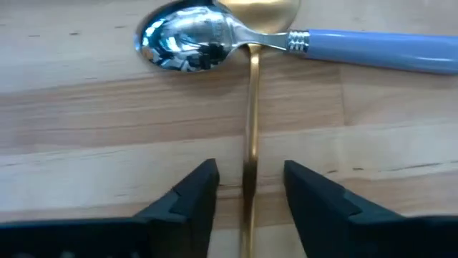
Q: how far do I still have to push forward to be even with the lavender-handled spoon seen at 358,49
A: I'd say 0.4 inches.
Q: How far do I need to slide sideways to line up with the lavender-handled spoon seen at 358,49?
A: Around 1.7 inches to the right.
Q: Find how much the lavender-handled spoon seen at 358,49 is above or below the end effector axis, per the wrist camera.
A: It's 2.1 inches up.
